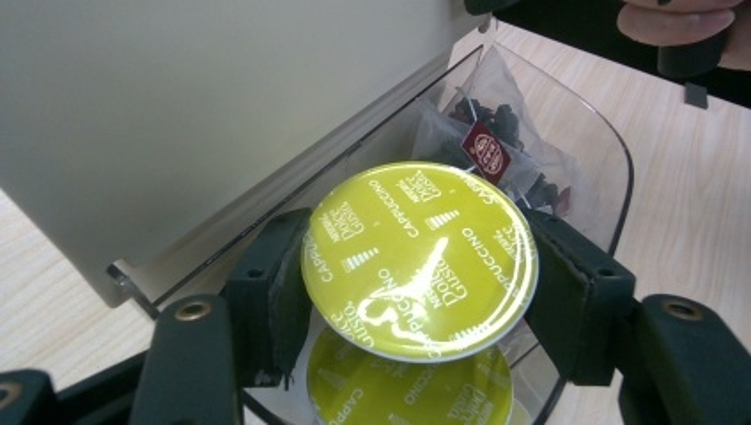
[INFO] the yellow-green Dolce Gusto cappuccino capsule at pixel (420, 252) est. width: 4.7 cm.
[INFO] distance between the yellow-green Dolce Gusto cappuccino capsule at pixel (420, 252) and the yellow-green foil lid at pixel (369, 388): 4.1 cm.
